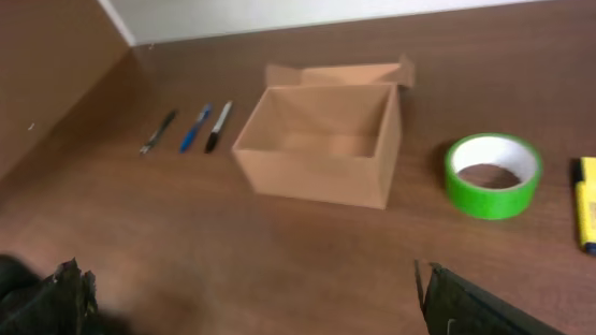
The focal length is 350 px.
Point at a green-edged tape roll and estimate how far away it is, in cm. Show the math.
Location: (502, 150)
Edge pixels: (493, 133), (493, 219)
Size in pixels = 219 - 133 = 86 px
Real size ≈ 9.9 cm
Depth = focal length × real size / size in pixels = 350 × 9.9 / 86 = 40.3 cm
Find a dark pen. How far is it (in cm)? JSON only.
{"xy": [154, 140], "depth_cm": 74.0}
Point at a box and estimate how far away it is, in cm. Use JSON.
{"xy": [349, 130], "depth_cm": 54.7}
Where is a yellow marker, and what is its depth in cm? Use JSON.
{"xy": [590, 188], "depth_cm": 36.3}
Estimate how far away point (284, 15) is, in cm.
85.5
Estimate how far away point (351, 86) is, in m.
0.481
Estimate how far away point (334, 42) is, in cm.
75.0
